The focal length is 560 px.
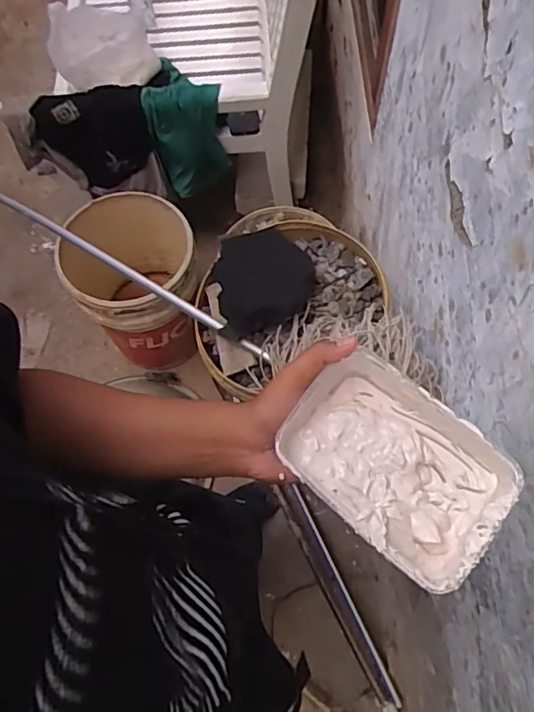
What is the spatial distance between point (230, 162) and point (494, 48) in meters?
1.027

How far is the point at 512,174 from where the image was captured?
0.561m

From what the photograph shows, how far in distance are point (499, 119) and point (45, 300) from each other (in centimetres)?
154.3

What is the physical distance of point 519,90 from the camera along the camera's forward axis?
0.541m

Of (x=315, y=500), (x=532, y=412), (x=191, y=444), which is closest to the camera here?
(x=191, y=444)

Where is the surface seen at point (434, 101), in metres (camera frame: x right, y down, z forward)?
(0.245, -0.372, 0.811)

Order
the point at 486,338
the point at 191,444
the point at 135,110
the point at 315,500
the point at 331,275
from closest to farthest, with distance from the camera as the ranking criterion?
the point at 191,444 < the point at 486,338 < the point at 331,275 < the point at 135,110 < the point at 315,500

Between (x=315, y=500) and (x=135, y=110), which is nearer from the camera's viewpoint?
(x=135, y=110)

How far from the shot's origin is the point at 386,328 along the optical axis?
756mm

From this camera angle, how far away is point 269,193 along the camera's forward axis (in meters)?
1.867

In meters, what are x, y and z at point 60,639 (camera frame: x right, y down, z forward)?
(-0.104, 0.143, 0.281)

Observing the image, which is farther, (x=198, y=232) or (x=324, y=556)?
(x=198, y=232)

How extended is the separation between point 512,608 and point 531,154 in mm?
470

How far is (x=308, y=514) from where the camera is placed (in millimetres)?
1518

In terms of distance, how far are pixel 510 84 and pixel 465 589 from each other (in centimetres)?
60.4

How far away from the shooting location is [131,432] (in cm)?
45.9

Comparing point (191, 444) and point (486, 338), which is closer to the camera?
point (191, 444)

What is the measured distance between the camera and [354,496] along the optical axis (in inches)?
16.70

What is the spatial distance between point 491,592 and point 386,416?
354 mm

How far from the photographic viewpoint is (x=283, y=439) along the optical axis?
443mm

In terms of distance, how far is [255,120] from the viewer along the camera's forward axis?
4.752ft

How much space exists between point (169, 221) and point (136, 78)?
494mm

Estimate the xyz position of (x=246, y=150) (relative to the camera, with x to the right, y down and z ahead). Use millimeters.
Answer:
(-57, -573, 1547)
